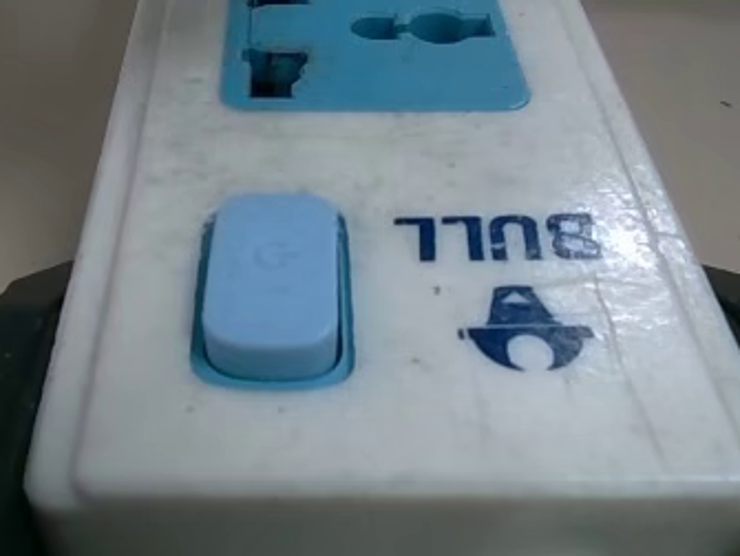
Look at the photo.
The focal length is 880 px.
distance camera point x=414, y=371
68 mm
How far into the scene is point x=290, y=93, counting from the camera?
97 mm
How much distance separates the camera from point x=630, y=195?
83 mm
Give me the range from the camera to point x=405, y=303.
72 mm
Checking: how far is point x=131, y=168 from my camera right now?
80 mm
